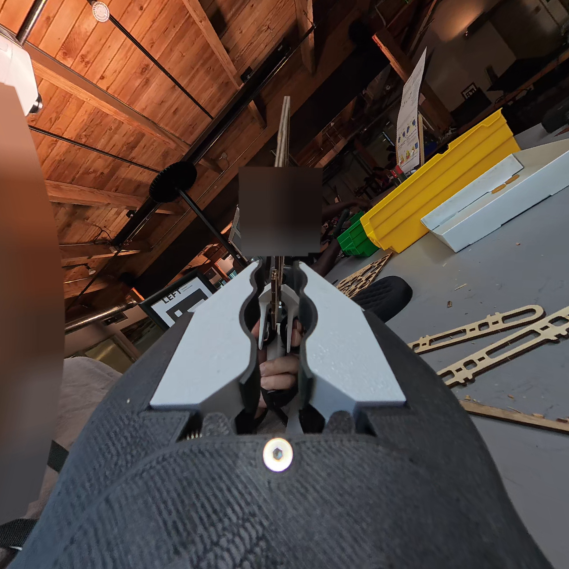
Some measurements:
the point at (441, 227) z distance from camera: 0.481 m
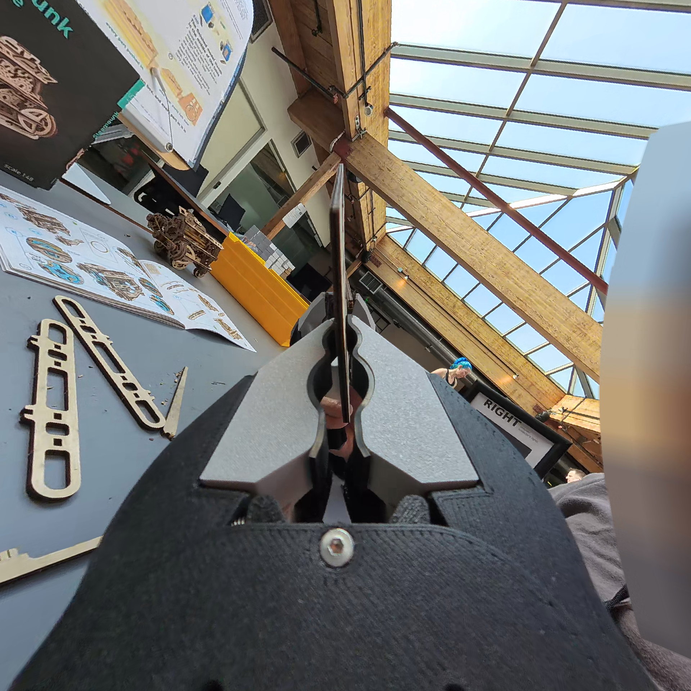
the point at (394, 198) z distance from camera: 4.635 m
